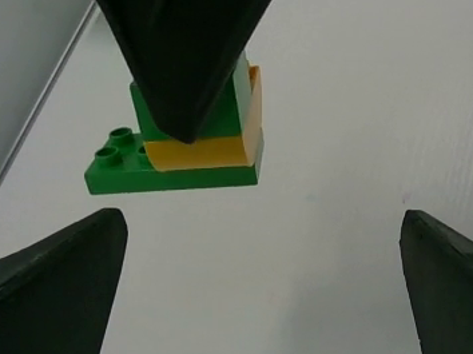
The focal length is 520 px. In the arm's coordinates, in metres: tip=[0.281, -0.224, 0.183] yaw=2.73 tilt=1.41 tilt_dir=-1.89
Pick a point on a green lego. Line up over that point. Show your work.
Green lego: pixel (120, 170)
Going straight down, the gripper lands at: (429, 333)
Error right in the image: about -0.055 m
Error up in the image: about 0.029 m
Image right, in the arm's axes = (cos(yaw), sin(yaw)) = (cos(2.73), sin(2.73)) = (-0.916, 0.400)
Image up, in the arm's axes = (-sin(yaw), cos(yaw)) = (-0.400, -0.916)
Move = error right * image right + error up * image up = -0.055 * (-0.916, 0.400) + 0.029 * (-0.400, -0.916) = (0.039, -0.049) m
New position = tip + move = (0.281, -0.224) + (0.039, -0.049) = (0.320, -0.273) m
Length of the move = sqrt(0.039^2 + (-0.049)^2) = 0.063 m
Lined up to begin with (within 0.02 m)? 0.063 >= 0.02, so no
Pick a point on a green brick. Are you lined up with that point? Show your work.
Green brick: pixel (225, 123)
Going straight down, the gripper lands at: (429, 333)
Error right in the image: about -0.007 m
Error up in the image: about 0.030 m
Image right, in the arm's axes = (cos(yaw), sin(yaw)) = (cos(2.73), sin(2.73)) = (-0.916, 0.400)
Image up, in the arm's axes = (-sin(yaw), cos(yaw)) = (-0.400, -0.916)
Move = error right * image right + error up * image up = -0.007 * (-0.916, 0.400) + 0.030 * (-0.400, -0.916) = (-0.006, -0.030) m
New position = tip + move = (0.281, -0.224) + (-0.006, -0.030) = (0.275, -0.254) m
Length of the move = sqrt((-0.006)^2 + (-0.030)^2) = 0.031 m
Lined up (within 0.02 m)? 0.031 >= 0.02, so no
